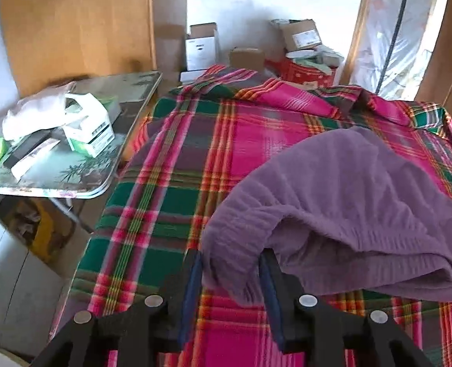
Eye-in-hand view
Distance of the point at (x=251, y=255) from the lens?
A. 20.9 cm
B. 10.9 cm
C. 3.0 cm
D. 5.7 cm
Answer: B. 10.9 cm
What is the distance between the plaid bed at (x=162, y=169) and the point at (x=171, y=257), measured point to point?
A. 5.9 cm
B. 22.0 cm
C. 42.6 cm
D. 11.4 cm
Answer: D. 11.4 cm
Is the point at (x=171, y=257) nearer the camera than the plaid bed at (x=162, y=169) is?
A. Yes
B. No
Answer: A. Yes
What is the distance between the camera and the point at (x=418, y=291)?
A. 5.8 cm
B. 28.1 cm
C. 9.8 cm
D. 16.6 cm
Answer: D. 16.6 cm
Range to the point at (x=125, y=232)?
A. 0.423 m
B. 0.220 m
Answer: B. 0.220 m
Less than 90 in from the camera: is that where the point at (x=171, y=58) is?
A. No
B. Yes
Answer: B. Yes
